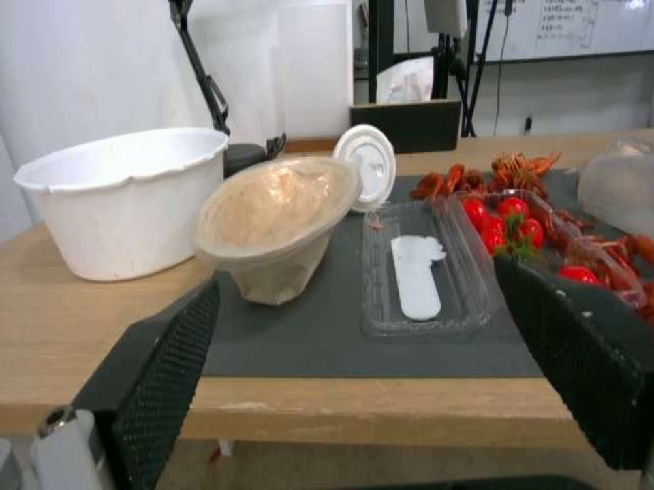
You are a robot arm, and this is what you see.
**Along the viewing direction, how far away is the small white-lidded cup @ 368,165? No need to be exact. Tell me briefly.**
447 millimetres or so.

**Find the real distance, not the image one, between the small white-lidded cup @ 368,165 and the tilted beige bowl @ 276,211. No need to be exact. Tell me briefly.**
About 137 millimetres.

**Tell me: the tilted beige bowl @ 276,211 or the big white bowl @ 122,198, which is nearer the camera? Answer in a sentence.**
That's the big white bowl.

